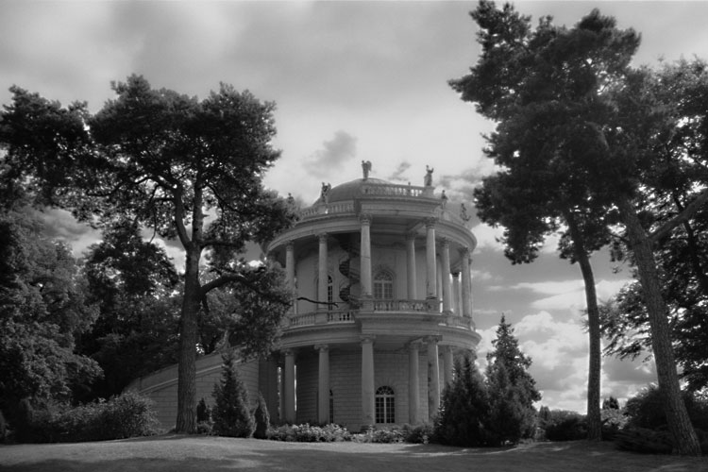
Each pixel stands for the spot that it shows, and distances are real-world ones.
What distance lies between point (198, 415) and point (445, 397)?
11.8 meters

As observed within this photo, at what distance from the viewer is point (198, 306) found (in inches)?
1003

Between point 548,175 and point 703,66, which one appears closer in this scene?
point 548,175

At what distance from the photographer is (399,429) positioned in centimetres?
3000

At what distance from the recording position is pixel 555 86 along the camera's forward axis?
2381cm

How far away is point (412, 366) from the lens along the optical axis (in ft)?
121

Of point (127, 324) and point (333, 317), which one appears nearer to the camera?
point (333, 317)

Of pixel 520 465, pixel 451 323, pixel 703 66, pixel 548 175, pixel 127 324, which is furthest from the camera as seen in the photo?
pixel 127 324

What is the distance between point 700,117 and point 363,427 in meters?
20.7

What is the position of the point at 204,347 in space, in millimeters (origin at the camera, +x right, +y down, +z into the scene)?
(-12357, 9238, 57000)

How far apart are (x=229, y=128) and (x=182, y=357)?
826 centimetres

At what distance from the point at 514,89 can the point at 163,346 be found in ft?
110

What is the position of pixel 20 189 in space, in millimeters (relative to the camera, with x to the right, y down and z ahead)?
(-12457, -1744, 25766)

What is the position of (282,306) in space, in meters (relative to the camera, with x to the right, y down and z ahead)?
(-2.79, 2.75, 27.00)

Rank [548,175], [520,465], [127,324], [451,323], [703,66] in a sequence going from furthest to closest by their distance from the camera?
[127,324], [451,323], [703,66], [548,175], [520,465]

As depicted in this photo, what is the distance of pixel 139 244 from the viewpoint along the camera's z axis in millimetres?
25297

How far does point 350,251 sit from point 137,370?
18374 mm

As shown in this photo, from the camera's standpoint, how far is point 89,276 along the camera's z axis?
988 inches

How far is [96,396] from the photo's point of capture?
4919cm

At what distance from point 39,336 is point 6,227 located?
8717 millimetres

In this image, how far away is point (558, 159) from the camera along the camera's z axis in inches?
913

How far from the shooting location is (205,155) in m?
25.3
